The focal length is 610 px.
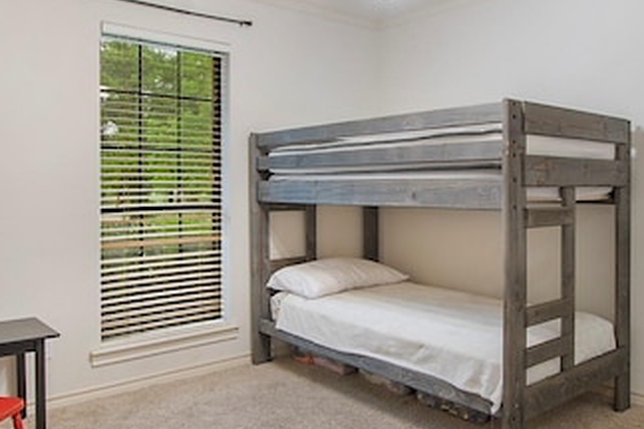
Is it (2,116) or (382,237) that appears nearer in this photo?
(2,116)

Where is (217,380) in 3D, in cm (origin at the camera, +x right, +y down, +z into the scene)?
(-62, 100, 381)

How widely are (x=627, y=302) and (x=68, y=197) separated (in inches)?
119

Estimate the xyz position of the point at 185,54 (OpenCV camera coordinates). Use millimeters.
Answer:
(-835, -999, 3857)

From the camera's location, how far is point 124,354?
11.9 feet

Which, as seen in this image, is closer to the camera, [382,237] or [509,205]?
[509,205]

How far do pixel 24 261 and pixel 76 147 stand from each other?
0.65 metres

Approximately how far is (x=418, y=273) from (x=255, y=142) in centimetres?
147

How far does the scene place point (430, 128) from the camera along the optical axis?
280 centimetres

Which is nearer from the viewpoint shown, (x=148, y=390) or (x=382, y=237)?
(x=148, y=390)

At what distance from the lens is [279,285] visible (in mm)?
3966

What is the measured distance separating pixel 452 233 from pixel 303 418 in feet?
5.36

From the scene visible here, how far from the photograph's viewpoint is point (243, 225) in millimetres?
4073

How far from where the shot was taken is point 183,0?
147 inches

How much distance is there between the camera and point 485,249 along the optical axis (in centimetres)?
389

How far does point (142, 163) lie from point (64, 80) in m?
0.62

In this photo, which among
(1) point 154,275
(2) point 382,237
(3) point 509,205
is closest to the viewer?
(3) point 509,205

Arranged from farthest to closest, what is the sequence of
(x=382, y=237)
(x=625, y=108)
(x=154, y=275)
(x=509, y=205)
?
1. (x=382, y=237)
2. (x=154, y=275)
3. (x=625, y=108)
4. (x=509, y=205)

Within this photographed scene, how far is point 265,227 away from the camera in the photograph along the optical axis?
4098 mm

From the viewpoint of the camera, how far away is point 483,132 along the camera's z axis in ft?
8.43

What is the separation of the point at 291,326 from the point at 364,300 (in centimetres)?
51

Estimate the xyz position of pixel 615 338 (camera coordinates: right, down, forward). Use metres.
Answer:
(1.54, 0.65, 3.11)

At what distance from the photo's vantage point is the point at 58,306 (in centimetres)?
341
